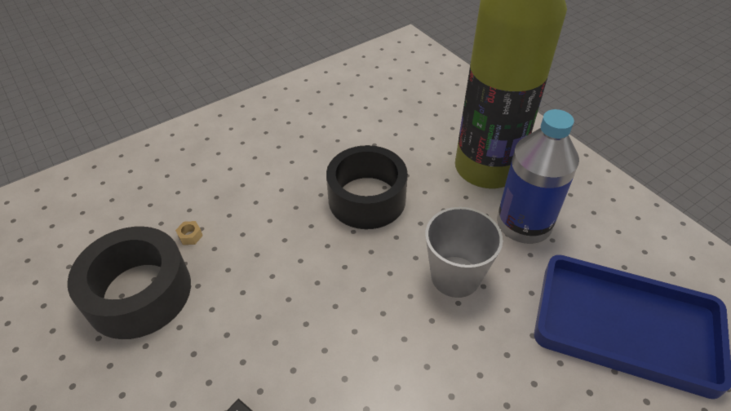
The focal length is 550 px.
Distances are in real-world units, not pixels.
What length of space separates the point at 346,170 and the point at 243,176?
142 millimetres

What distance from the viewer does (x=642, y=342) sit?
56.3cm

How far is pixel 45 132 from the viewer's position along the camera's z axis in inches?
69.35

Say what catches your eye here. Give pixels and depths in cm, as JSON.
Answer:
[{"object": "tray", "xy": [635, 325], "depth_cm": 57.5}, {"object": "cup", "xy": [463, 246], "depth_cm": 62.2}, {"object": "nut", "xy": [188, 228], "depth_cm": 66.4}]

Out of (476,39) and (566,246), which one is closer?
(476,39)

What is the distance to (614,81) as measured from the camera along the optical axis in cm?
191.0

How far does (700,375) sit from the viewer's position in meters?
0.538

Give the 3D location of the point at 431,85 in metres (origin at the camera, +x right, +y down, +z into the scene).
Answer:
(0.104, -0.189, 0.858)

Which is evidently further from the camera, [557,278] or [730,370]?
[557,278]

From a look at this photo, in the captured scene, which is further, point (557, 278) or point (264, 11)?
point (264, 11)

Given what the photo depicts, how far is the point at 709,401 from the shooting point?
1.720ft

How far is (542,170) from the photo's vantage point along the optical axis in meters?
0.566

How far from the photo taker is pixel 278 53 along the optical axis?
2046 mm

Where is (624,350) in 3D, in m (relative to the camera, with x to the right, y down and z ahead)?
(0.264, 0.148, 0.557)

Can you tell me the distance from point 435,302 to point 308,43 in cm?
168.2

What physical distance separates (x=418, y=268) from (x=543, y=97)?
1413mm

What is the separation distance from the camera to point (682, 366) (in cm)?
54.5

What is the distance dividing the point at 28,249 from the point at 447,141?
0.550 metres
